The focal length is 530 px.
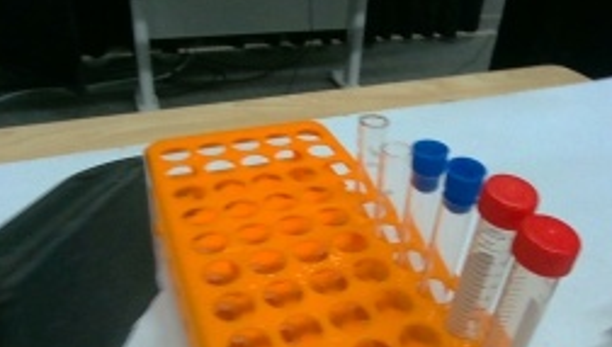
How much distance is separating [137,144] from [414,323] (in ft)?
1.036

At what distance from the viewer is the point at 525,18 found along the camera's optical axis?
151.1cm

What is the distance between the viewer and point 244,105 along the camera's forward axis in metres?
0.545

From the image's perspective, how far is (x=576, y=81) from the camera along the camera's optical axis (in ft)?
2.188

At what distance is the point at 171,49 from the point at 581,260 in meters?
2.029

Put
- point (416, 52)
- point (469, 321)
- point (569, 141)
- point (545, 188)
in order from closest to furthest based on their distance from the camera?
1. point (469, 321)
2. point (545, 188)
3. point (569, 141)
4. point (416, 52)

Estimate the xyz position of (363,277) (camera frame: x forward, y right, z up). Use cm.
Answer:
(26.5, 2.9, -5.2)

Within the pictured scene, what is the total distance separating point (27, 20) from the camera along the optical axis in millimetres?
1599

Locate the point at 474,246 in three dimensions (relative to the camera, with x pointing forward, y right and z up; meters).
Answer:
(0.200, 0.065, -0.028)

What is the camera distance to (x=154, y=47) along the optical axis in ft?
6.998

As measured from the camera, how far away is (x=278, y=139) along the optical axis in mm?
366

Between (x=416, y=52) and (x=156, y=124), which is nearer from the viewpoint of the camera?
(x=156, y=124)

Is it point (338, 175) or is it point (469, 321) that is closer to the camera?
point (469, 321)

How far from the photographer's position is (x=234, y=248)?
0.266 meters

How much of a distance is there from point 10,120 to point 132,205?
5.976 feet

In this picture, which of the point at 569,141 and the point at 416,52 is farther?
the point at 416,52

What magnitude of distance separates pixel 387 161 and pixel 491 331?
0.092 m

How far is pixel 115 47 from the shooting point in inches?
80.18

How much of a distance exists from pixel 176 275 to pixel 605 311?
0.249 m

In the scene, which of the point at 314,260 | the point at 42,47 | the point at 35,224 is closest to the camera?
the point at 35,224

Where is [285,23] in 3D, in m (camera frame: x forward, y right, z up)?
(1.838, -0.069, 0.527)

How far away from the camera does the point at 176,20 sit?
169.6cm

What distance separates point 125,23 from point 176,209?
74.18 inches
